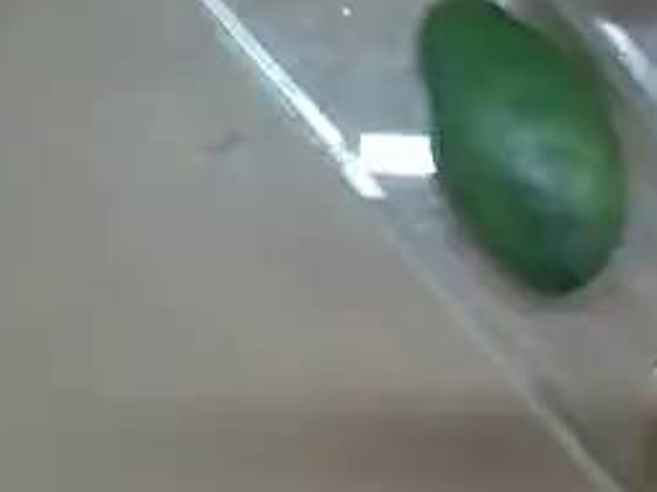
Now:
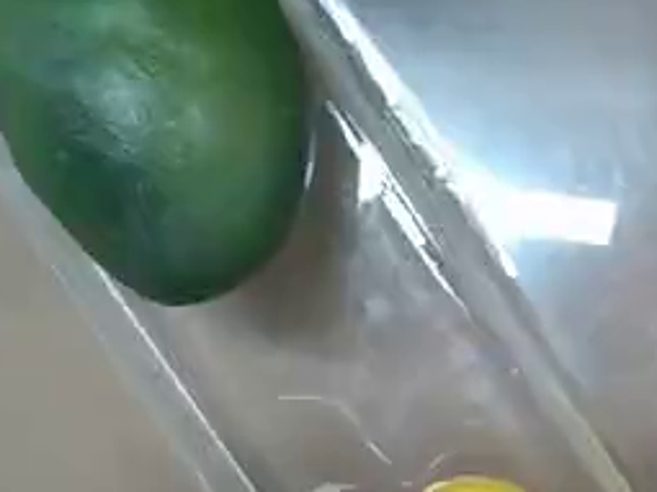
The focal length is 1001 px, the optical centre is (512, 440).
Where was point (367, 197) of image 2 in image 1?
hidden
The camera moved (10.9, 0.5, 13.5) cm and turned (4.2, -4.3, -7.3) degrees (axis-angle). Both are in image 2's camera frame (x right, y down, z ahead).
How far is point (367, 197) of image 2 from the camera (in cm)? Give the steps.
Match in image 1: hidden, so can't triangulate
Estimated depth ≈ 25.2 cm
